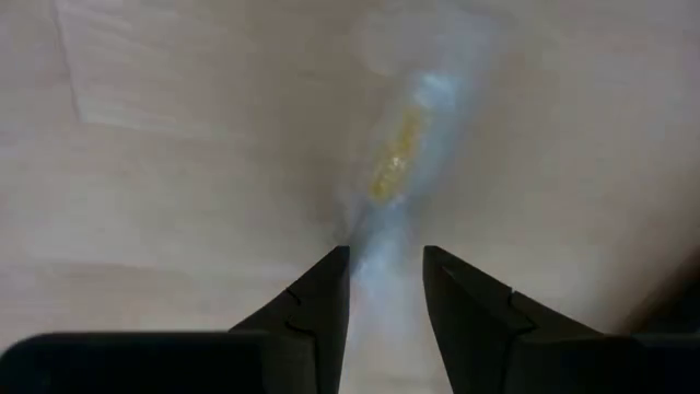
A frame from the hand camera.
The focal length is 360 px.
* **distance camera to pixel (223,189):** 0.10m
* **pixel (150,83) observed depth:** 0.08m
* **depth to pixel (628,123):** 0.10m
* **viewer distance to pixel (37,124):** 0.08m
* **pixel (663,62) camera depth:** 0.09m
* **pixel (468,66) distance from lens:** 0.09m
